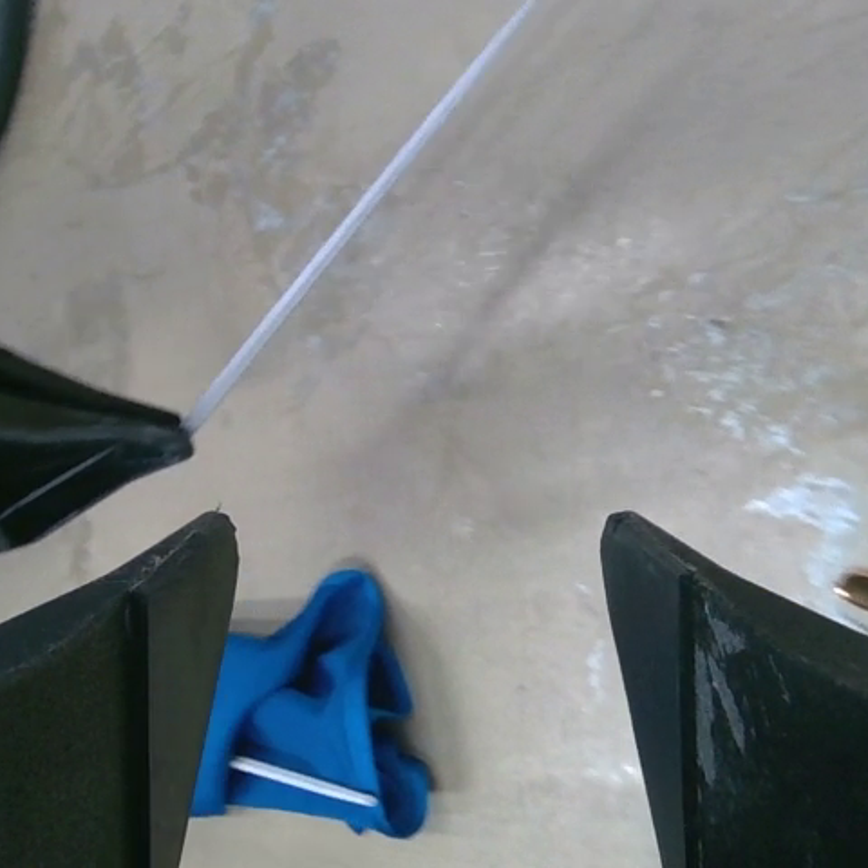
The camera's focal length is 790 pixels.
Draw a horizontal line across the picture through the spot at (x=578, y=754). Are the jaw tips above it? yes
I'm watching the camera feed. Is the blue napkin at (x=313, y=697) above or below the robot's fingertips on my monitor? below
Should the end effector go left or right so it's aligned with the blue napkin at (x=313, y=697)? left
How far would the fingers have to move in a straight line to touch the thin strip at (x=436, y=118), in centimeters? approximately 23.1 cm
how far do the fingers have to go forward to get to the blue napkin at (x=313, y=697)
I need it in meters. approximately 0.050 m
